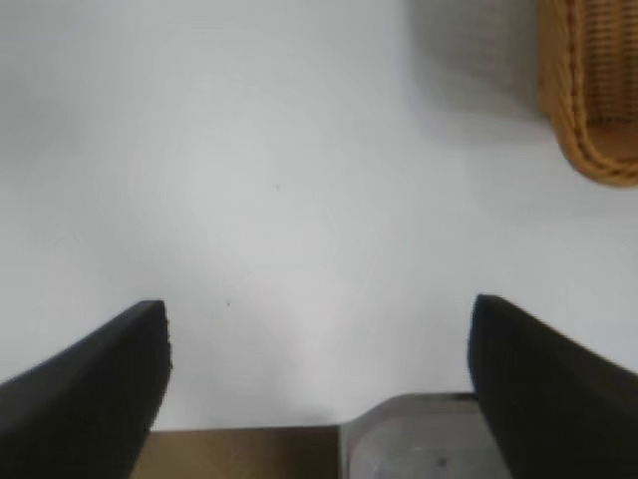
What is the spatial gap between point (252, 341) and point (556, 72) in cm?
25.3

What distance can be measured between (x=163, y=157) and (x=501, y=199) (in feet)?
0.763

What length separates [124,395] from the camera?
0.099 meters

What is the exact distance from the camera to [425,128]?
0.353 metres

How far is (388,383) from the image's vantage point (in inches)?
14.39

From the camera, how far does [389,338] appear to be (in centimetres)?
36.2

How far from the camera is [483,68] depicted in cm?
35.1

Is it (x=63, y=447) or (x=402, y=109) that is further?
(x=402, y=109)

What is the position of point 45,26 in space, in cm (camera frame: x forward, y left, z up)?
(33.9, 18.3, 13.0)

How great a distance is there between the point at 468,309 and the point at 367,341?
0.243 ft

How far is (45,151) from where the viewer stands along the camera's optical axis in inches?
13.58

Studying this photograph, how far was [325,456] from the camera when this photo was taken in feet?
1.265

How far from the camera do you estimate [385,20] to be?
0.347 m

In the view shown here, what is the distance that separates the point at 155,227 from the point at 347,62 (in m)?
0.171

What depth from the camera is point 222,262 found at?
0.354 m

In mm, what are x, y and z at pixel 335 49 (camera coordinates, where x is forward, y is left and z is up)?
(347, -7, 119)

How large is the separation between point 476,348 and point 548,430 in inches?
1.30

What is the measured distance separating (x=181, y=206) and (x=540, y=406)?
0.969ft

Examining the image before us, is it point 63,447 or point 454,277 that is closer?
point 63,447

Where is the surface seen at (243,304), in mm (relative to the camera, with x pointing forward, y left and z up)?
(357, 56, -55)
